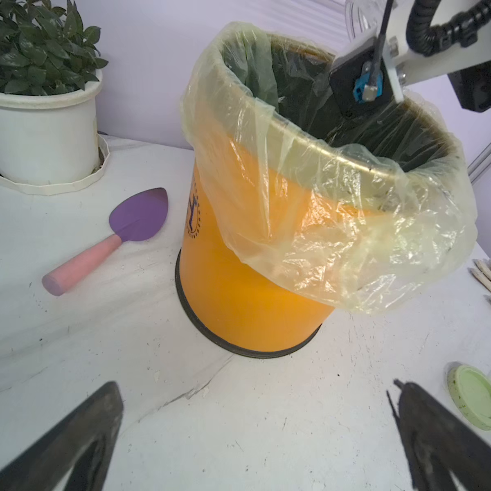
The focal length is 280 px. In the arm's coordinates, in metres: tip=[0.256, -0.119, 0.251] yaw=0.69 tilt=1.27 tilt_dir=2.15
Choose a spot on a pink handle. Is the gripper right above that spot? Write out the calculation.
Pink handle: at (62, 278)
Going straight down, the gripper lands at: (186, 484)
Offset right in the picture ≈ -0.165 m
Offset up in the picture ≈ 0.154 m
Picture right, in the arm's axes = (cos(yaw), sin(yaw)) = (cos(0.69), sin(0.69)) = (0.771, 0.637)
Picture up, in the arm's axes = (-sin(yaw), cos(yaw)) = (-0.637, 0.771)
Move = offset right × picture right + offset up × picture up = -0.165 × (0.771, 0.637) + 0.154 × (-0.637, 0.771) = (-0.225, 0.014) m
New position = tip + move = (0.256, -0.119) + (-0.225, 0.014) = (0.031, -0.105) m
Distance to move = √((-0.225)² + 0.014²) = 0.225 m
Lined up (within 0.02 m)? 0.225 ≥ 0.02, so no
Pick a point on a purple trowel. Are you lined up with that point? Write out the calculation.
Purple trowel: at (136, 220)
Going straight down, the gripper lands at: (186, 484)
Offset right in the picture ≈ -0.128 m
Offset up in the picture ≈ 0.279 m
Picture right, in the arm's axes = (cos(yaw), sin(yaw)) = (cos(0.69), sin(0.69)) = (0.771, 0.637)
Picture up, in the arm's axes = (-sin(yaw), cos(yaw)) = (-0.637, 0.771)
Move = offset right × picture right + offset up × picture up = -0.128 × (0.771, 0.637) + 0.279 × (-0.637, 0.771) = (-0.276, 0.134) m
New position = tip + move = (0.256, -0.119) + (-0.276, 0.134) = (-0.020, 0.015) m
Distance to move = √((-0.276)² + 0.134²) = 0.307 m
Lined up (within 0.02 m)? 0.307 ≥ 0.02, so no
